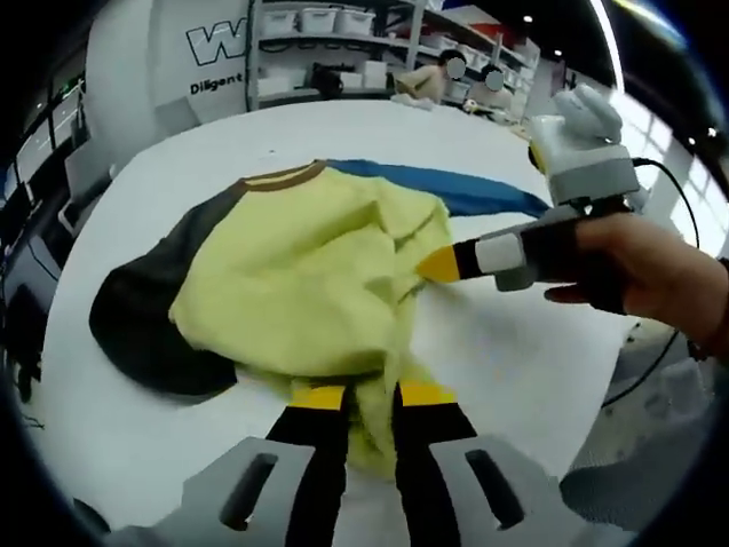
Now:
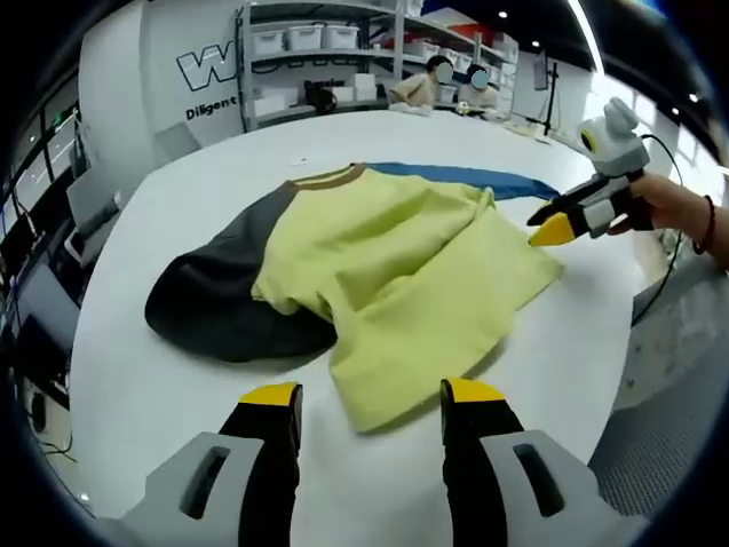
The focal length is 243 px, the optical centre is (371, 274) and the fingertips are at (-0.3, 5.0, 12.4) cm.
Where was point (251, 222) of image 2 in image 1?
[192, 227]
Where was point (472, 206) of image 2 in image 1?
[416, 224]
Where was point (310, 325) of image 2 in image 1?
[215, 362]
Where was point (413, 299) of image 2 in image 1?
[314, 342]
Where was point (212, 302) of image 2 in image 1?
[137, 321]
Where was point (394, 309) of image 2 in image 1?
[293, 353]
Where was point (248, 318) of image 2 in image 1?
[166, 343]
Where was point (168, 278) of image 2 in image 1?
[104, 292]
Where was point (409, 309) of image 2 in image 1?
[307, 354]
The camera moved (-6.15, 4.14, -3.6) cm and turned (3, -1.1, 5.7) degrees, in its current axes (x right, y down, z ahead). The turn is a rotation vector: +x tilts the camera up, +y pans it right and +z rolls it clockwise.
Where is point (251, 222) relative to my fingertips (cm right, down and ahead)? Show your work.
Match in image 1: (192, 227)
Lens distortion: too large to triangulate
Depth by eye ≈ 26.5 cm
Right of the camera ≈ -14.6 cm
Down from the camera ≈ -6.3 cm
Offset = (right, down, depth) - fingertips = (-14.6, -6.3, 26.5) - (-0.3, 5.0, 12.4) = (-14.3, -11.3, 14.1) cm
Between the fingers? no
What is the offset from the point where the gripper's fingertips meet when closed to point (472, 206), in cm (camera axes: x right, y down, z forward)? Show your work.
Match in image 1: (416, 224)
Lens distortion: too large to triangulate
Depth by eye ≈ 25.3 cm
Right of the camera ≈ 11.4 cm
Down from the camera ≈ -7.7 cm
Offset = (right, down, depth) - fingertips = (11.4, -7.7, 25.3) - (-0.3, 5.0, 12.4) = (11.7, -12.7, 12.9) cm
Between the fingers? no
